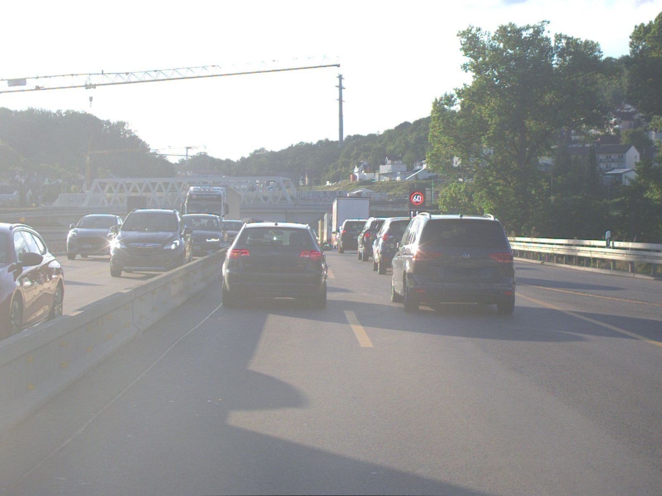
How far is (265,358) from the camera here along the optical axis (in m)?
15.1

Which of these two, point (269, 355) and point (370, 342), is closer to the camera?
point (269, 355)

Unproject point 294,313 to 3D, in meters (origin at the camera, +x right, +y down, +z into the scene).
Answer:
(-0.56, 1.01, 22.00)

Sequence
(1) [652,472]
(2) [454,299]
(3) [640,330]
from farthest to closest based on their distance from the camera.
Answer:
(2) [454,299] → (3) [640,330] → (1) [652,472]

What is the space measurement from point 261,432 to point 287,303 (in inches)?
559

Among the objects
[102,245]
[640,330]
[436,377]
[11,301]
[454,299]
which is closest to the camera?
[436,377]

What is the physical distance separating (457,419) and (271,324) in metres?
9.01

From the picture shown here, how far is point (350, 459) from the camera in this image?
8881mm

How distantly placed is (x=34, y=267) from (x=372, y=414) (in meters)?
6.38

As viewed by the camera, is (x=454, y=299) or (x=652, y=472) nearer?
(x=652, y=472)

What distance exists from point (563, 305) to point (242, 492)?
17909 millimetres

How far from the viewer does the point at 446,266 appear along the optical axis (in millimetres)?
21944

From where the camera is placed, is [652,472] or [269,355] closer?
[652,472]

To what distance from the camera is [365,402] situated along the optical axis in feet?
38.4

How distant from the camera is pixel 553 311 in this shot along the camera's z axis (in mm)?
23900

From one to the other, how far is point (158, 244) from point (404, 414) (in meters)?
23.8

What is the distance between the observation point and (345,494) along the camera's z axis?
25.6 ft

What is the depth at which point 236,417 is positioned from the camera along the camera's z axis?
421 inches

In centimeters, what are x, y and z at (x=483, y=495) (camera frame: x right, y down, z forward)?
(84, 136, 785)

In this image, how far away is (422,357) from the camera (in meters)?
15.3

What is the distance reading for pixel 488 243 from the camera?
21.9 m

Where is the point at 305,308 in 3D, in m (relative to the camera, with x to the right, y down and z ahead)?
(-0.42, 0.97, 22.92)

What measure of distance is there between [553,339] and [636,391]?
5.09 meters
